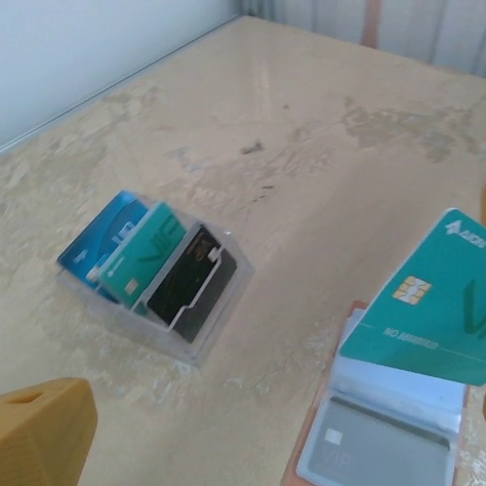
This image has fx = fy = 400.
If I rotate the picture 270 degrees clockwise, is the gripper above or below the teal credit card at (438,308)? Answer in JSON. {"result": "below"}
From the camera's perspective, if the gripper moves sideways to knock the grey card at (368,456) aside, is the gripper side farthest from the grey card at (368,456) its left or right? Answer in JSON. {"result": "left"}
If you set aside whichever of the grey card at (368,456) and the teal credit card at (438,308) is farther from the camera, is the grey card at (368,456) what remains? Answer in JSON. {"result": "no"}
Moving the teal credit card at (438,308) and the grey card at (368,456) only sideways so that one eclipses the other as seen from the camera, which does the eclipsing, the teal credit card at (438,308) or the grey card at (368,456)? Answer in JSON. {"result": "the teal credit card"}
